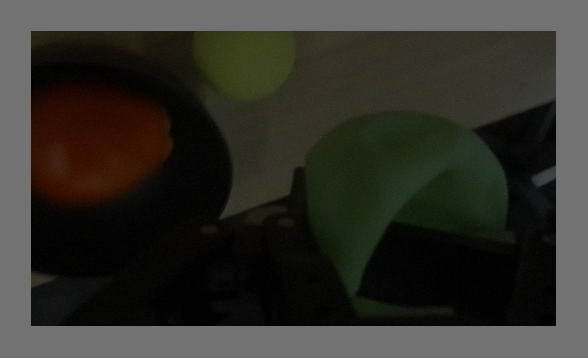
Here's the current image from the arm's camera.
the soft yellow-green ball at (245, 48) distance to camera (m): 0.254
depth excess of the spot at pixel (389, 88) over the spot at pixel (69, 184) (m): 0.107
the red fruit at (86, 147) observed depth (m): 0.246
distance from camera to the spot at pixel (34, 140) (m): 0.243
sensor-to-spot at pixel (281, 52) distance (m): 0.263
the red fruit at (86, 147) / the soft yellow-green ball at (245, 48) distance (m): 0.098
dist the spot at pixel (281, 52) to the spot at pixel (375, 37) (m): 0.093
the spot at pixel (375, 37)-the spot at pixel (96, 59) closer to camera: spot at pixel (96, 59)
